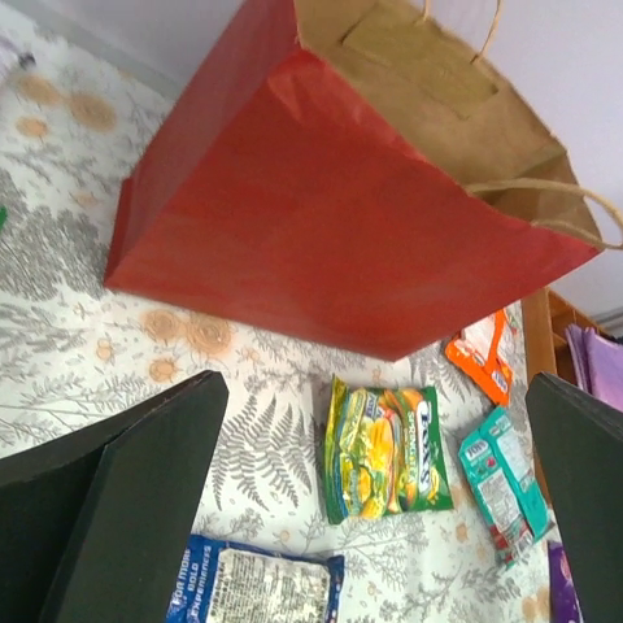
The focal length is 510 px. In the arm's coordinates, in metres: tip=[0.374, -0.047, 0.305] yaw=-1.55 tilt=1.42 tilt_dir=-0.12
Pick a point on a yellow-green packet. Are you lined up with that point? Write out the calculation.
Yellow-green packet: at (382, 448)
Spot straight below the gripper: (85, 495)
Offset right in the image ≈ 0.241 m
Offset up in the image ≈ 0.066 m
Image right, in the arm's axes = (cos(yaw), sin(yaw)) = (cos(-1.55), sin(-1.55)) = (0.021, -1.000)
Image up, in the arm's axes = (-sin(yaw), cos(yaw)) = (1.000, 0.021)
Move = offset right × image right + offset up × image up = 0.241 × (0.021, -1.000) + 0.066 × (1.000, 0.021) = (0.071, -0.240) m
Goal = tip + move = (0.374, -0.047) + (0.071, -0.240) = (0.445, -0.287) m
Distance to move = √(0.071² + (-0.240)²) = 0.250 m
Lined up (within 0.02 m)? 0.250 ≥ 0.02, so no
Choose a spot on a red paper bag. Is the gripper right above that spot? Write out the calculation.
Red paper bag: at (321, 209)
Spot straight below the gripper: (85, 495)
Offset right in the image ≈ 0.042 m
Offset up in the image ≈ 0.151 m
Image right, in the arm's axes = (cos(yaw), sin(yaw)) = (cos(-1.55), sin(-1.55)) = (0.021, -1.000)
Image up, in the arm's axes = (-sin(yaw), cos(yaw)) = (1.000, 0.021)
Move = offset right × image right + offset up × image up = 0.042 × (0.021, -1.000) + 0.151 × (1.000, 0.021) = (0.152, -0.039) m
Goal = tip + move = (0.374, -0.047) + (0.152, -0.039) = (0.526, -0.086) m
Distance to move = √(0.152² + (-0.039)²) = 0.157 m
Lined up (within 0.02 m)? 0.157 ≥ 0.02, so no
